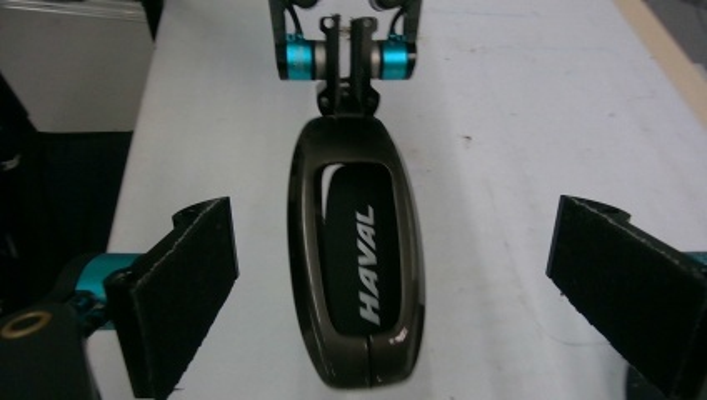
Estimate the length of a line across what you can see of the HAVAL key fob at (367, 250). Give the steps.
Physical size ≈ 4.0 cm
Endpoints: (290, 255), (419, 247)
Apparent size = √((419 − 290)² + (255 − 247)²) = 129 px
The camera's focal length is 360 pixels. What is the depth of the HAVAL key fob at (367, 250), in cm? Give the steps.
Distance = focal length × physical size ÷ apparent size = 360 × 4.0 ÷ 129 = 11.2 cm
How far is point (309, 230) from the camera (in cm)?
10.9
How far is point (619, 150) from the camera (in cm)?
31.8
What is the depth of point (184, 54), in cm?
30.8
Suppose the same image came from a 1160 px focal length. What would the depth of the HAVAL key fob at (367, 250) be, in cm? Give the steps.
Distance = focal length × physical size ÷ apparent size = 1160 × 4.0 ÷ 129 = 36.0 cm
